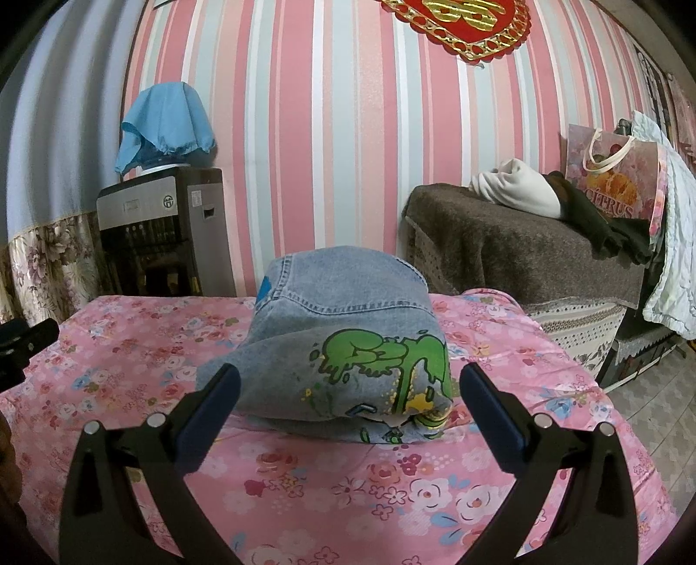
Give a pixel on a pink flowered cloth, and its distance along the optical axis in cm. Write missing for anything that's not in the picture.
(339, 486), 17 cm
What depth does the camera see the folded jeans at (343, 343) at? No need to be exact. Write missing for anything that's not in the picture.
roughly 24 cm
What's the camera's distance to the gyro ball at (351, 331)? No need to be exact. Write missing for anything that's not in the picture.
missing
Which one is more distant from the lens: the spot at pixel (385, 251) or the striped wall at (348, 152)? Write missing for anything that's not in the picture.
the spot at pixel (385, 251)
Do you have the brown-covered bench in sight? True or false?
true
